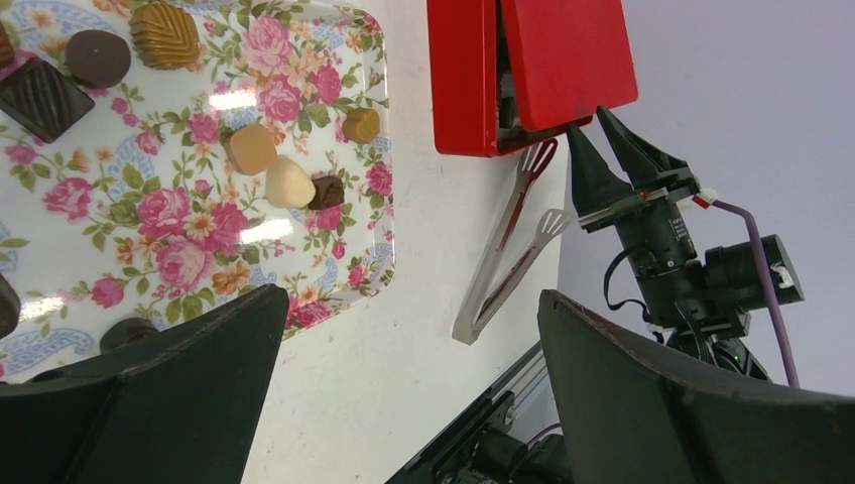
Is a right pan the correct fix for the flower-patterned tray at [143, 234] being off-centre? No.
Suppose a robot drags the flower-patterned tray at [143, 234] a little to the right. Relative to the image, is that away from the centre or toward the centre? Toward the centre.
